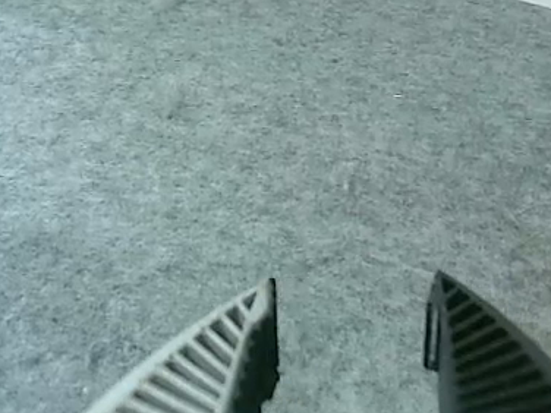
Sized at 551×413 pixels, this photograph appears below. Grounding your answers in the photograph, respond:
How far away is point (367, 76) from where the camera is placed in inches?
16.10

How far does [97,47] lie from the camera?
1.402ft

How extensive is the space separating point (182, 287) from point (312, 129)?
0.414ft

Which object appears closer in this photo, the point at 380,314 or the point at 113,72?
the point at 380,314

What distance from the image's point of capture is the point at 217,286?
29.7cm

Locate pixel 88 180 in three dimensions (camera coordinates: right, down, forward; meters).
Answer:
(-0.093, -0.013, 0.346)

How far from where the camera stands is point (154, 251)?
31.3 centimetres

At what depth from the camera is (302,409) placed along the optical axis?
25.4 cm

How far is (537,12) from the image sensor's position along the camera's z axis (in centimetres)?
47.6

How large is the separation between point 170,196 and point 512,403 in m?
0.262

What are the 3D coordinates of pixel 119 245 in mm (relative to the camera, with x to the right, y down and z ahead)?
(-71, 18, 316)

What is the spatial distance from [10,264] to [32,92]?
0.127m

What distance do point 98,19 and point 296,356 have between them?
0.938ft

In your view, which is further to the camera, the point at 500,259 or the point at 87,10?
the point at 87,10

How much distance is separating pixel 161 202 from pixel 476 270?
0.157 metres

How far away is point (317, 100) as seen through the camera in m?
0.392

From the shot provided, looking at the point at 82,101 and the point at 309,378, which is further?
the point at 82,101

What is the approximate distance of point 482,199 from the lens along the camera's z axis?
338 millimetres

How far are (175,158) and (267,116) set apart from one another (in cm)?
6.1

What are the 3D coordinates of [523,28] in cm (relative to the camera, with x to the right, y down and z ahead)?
(17.9, -12.9, 46.0)

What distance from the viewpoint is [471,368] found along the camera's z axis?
101 mm
